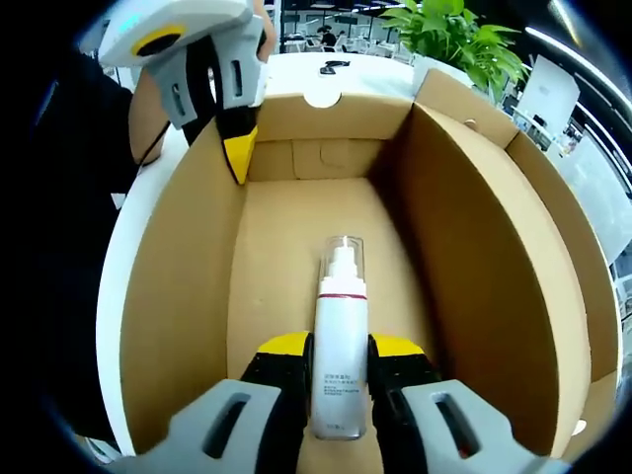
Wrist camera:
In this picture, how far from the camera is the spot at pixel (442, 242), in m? approximately 0.129 m
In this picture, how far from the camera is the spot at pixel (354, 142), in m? approximately 0.167 m
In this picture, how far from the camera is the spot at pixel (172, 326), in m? approximately 0.065 m
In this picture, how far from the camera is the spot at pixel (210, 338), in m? approximately 0.097 m
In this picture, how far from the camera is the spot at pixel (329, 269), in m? approximately 0.124 m
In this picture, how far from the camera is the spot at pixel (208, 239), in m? approximately 0.110 m
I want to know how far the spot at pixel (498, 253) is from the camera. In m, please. approximately 0.080 m
